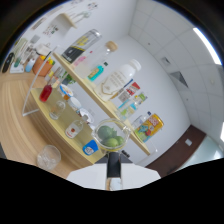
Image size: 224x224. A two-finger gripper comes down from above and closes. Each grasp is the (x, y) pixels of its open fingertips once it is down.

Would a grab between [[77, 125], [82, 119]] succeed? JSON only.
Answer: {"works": true}

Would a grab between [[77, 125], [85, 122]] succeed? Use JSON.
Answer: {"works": true}

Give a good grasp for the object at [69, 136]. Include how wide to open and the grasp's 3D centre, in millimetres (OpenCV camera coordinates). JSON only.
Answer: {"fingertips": [[74, 116], [85, 129]], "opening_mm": 52, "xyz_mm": [-99, 32, 254]}

